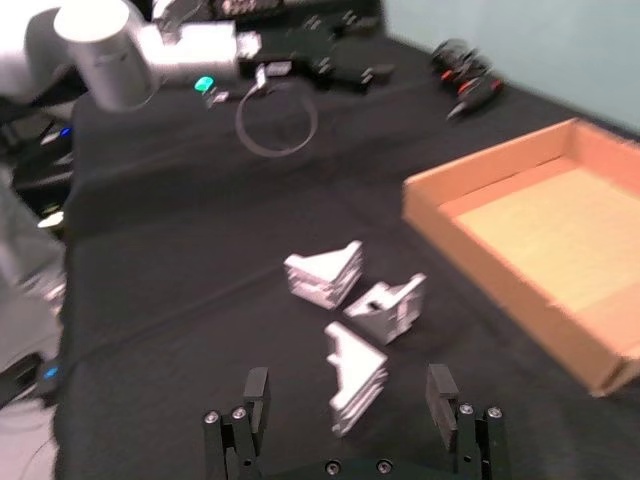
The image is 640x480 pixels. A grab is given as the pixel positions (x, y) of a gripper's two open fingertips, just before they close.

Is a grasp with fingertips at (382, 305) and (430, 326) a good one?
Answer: Yes

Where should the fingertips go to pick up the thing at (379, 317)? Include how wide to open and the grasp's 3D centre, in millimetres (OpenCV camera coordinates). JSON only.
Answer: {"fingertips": [[357, 336], [423, 296]], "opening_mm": 57, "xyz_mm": [49, 51, 267]}

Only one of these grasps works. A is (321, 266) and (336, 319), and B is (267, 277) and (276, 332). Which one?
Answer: A

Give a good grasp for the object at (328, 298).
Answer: [[269, 293], [380, 266]]

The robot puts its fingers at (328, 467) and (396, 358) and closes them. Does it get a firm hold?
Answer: Yes

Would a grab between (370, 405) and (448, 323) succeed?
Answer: No

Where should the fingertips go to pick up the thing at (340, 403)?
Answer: [[317, 390], [400, 383]]

